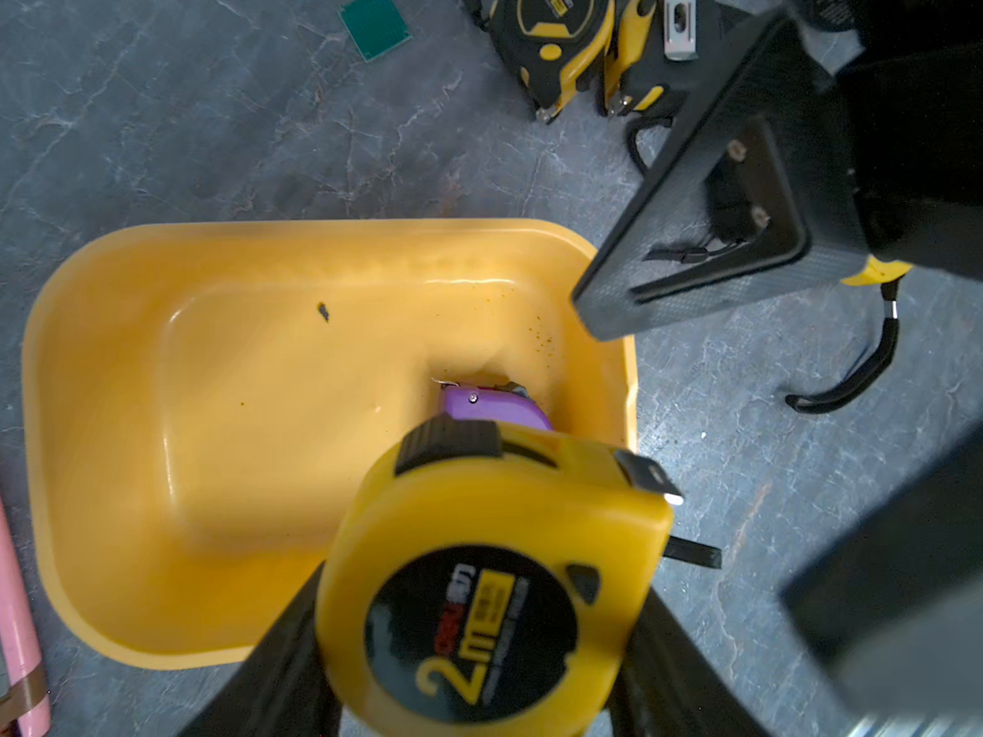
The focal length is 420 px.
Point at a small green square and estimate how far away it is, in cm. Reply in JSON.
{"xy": [372, 19], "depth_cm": 23.3}
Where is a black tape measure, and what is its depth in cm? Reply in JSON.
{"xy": [549, 22], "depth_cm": 22.0}
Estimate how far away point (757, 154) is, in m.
0.104
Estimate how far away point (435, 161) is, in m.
0.240
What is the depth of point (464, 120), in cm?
24.2
